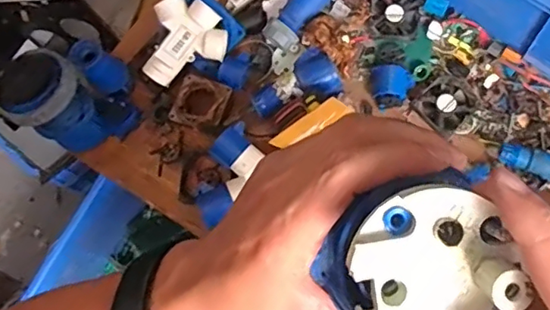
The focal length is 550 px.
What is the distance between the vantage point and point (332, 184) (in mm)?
214

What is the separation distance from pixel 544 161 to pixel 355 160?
689 mm

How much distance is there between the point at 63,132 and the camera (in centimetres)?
87.5

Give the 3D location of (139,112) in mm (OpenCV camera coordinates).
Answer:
(-214, -71, 912)

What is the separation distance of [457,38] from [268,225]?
0.763 metres

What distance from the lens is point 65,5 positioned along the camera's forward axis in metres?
1.110

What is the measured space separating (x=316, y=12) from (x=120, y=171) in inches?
16.32

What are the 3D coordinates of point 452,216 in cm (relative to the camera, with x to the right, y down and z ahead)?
(6.3, 2.1, 19.2)

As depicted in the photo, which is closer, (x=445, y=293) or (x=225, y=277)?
(x=445, y=293)

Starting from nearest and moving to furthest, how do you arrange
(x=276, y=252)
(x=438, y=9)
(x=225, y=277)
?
1. (x=276, y=252)
2. (x=225, y=277)
3. (x=438, y=9)

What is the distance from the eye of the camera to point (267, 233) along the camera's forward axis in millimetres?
233

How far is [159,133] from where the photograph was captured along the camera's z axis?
0.934 m

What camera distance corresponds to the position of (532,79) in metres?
0.862

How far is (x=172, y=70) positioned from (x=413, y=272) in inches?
30.30

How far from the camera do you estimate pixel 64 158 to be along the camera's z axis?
51.02 inches

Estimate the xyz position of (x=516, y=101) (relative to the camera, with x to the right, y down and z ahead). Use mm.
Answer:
(394, -87, 858)

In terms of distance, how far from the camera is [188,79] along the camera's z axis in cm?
90.9

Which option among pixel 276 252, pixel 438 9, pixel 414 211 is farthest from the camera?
pixel 438 9

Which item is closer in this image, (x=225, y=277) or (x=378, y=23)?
(x=225, y=277)

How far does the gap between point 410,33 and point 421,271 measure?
755 millimetres

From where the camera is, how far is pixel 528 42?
84.5 centimetres

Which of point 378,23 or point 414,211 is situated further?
point 378,23

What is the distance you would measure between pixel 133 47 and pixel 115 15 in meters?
0.402
